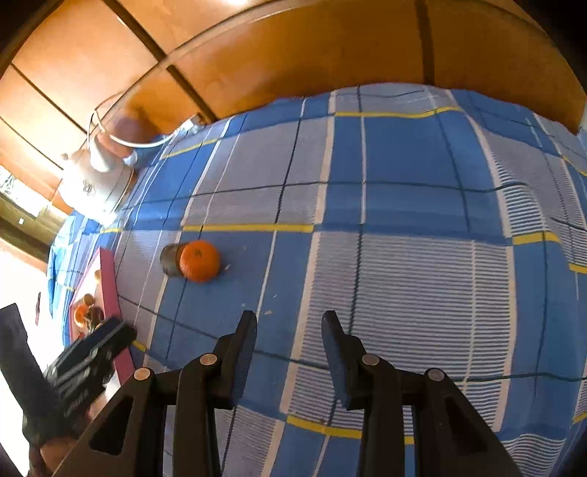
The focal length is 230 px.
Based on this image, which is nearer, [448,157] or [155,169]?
[448,157]

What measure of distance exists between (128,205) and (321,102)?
38.8 cm

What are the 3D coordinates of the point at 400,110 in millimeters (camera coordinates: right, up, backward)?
(132, 170, -200)

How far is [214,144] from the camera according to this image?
11.88 inches

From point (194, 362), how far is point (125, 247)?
0.329 meters

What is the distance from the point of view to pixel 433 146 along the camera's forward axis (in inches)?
6.72

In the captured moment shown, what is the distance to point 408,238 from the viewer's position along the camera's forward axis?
6.13 inches

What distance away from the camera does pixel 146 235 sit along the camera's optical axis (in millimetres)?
281

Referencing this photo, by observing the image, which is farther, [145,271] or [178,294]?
[145,271]

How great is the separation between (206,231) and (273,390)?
0.174 meters

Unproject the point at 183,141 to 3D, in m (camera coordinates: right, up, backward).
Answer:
(-0.199, 0.217, -0.355)

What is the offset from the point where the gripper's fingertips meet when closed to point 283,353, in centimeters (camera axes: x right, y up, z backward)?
(-0.5, -3.7, -3.0)

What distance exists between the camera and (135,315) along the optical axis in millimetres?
234

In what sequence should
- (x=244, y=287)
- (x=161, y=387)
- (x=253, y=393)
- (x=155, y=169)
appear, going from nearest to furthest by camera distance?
(x=161, y=387)
(x=253, y=393)
(x=244, y=287)
(x=155, y=169)

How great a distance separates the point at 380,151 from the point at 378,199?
0.191 feet

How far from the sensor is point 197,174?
287mm

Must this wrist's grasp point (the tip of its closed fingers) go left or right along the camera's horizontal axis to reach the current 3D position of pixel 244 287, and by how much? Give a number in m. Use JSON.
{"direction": "left", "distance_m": 0.039}

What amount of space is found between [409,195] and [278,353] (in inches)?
6.55

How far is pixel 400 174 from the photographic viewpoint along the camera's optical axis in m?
0.175

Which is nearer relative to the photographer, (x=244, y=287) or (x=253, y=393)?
(x=253, y=393)

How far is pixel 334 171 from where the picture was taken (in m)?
0.202

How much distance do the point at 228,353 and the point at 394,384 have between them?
62mm

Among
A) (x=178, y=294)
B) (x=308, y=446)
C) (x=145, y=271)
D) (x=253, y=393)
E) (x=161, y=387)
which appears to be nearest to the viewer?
(x=161, y=387)

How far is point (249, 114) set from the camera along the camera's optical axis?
0.294m

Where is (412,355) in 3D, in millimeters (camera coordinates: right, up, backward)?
(84, -68, -126)

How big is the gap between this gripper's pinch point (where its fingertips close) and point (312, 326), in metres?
0.038

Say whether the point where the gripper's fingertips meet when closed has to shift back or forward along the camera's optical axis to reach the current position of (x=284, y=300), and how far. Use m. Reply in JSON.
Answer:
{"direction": "forward", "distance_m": 0.046}
